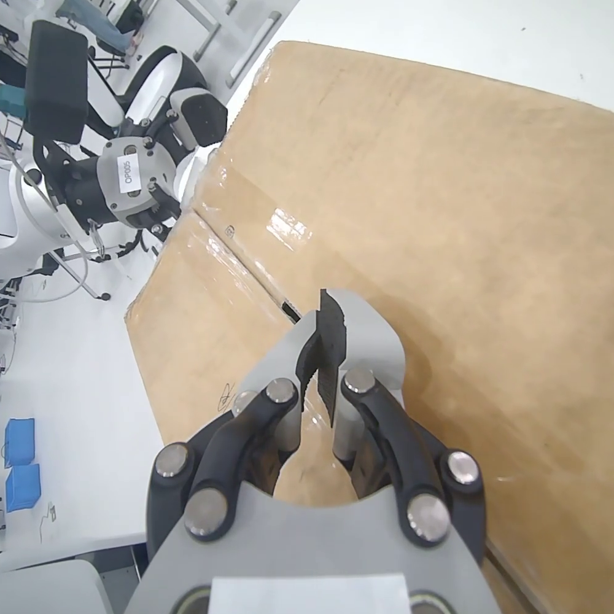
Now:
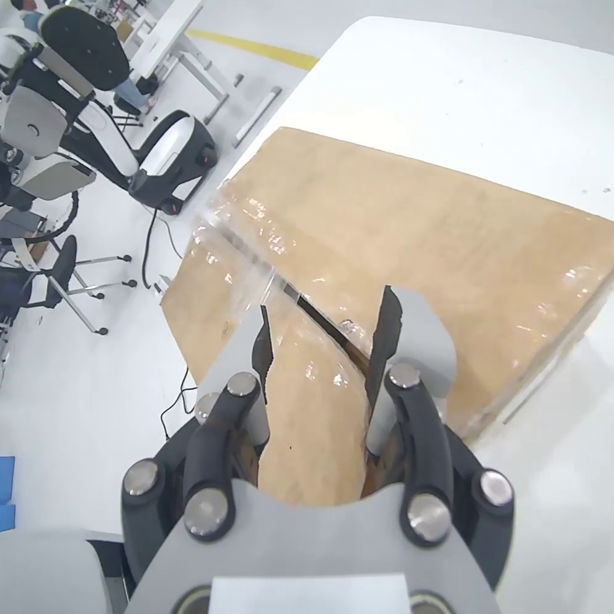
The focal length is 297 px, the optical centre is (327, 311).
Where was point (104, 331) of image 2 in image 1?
[106, 296]
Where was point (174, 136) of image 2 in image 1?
[160, 77]
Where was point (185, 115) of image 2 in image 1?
[172, 51]
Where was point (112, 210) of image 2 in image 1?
hidden
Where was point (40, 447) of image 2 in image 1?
[57, 411]
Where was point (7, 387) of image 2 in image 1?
[20, 351]
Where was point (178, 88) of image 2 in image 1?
[165, 20]
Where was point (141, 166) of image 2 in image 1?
[127, 114]
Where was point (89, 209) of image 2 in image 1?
hidden
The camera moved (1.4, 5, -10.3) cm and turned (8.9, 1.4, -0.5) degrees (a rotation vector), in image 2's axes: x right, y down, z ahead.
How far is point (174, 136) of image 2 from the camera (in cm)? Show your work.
Match in image 1: (160, 77)
Lens distortion: too large to triangulate
Estimated depth ~ 186.1 cm
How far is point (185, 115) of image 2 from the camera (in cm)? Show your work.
Match in image 1: (172, 51)
Lens distortion: too large to triangulate
Estimated depth ~ 190.4 cm
